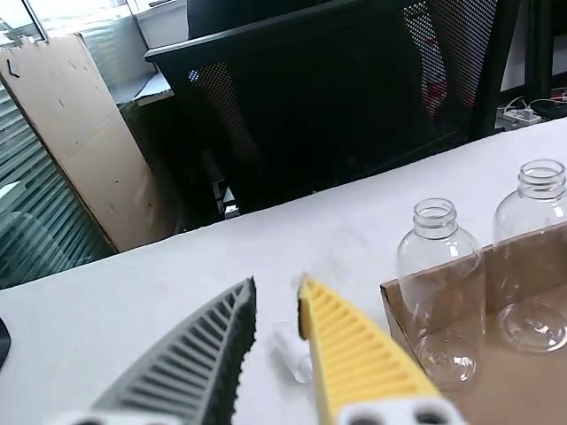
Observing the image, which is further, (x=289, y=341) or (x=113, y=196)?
(x=113, y=196)

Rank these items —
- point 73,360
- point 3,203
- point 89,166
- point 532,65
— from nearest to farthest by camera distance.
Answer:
point 73,360, point 3,203, point 89,166, point 532,65

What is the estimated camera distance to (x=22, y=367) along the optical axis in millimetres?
350

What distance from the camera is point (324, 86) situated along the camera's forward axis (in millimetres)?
545

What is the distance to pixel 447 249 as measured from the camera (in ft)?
0.615

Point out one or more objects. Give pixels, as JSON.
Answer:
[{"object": "dark mesh chair", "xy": [354, 97]}]

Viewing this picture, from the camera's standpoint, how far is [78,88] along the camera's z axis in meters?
1.174

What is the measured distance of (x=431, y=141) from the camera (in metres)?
0.650

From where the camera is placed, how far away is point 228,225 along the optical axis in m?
0.463

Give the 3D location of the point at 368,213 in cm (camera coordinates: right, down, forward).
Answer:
(8.6, 0.0, 40.3)

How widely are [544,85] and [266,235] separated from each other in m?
2.007

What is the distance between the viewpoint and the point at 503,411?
0.689 feet

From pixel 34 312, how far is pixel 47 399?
0.140 metres

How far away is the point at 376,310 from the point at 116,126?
1283 mm

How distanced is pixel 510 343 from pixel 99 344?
1.046 feet

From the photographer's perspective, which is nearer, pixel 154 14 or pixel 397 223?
pixel 397 223

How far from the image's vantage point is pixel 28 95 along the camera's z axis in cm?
95.0

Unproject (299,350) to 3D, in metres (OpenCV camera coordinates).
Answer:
(0.010, 0.090, 0.265)
